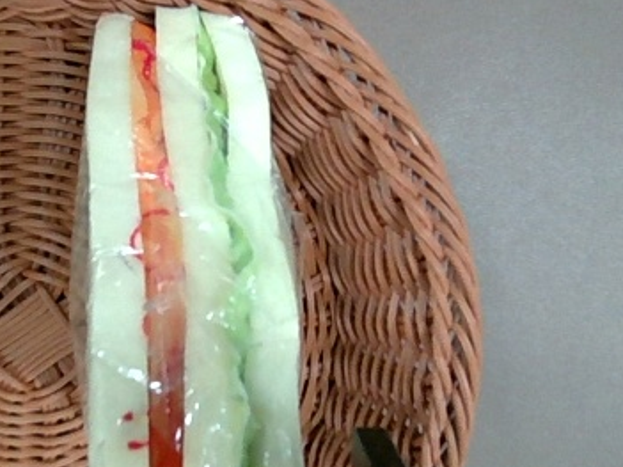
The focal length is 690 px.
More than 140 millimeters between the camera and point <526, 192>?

Yes.

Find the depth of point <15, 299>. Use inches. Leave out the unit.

9.2

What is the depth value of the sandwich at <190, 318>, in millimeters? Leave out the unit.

146

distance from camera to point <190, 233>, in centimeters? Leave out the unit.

15.5

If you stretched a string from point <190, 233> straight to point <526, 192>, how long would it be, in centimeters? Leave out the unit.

16.1

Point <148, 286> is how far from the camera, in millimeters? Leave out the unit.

148

